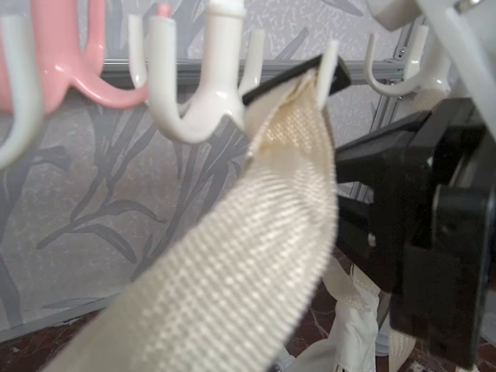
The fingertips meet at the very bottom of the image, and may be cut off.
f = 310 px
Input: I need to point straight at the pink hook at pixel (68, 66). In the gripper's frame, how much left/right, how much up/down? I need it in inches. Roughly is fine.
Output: left by 2 inches, then up by 3 inches
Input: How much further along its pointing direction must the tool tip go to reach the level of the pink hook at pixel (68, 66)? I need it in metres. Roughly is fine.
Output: 0.04 metres
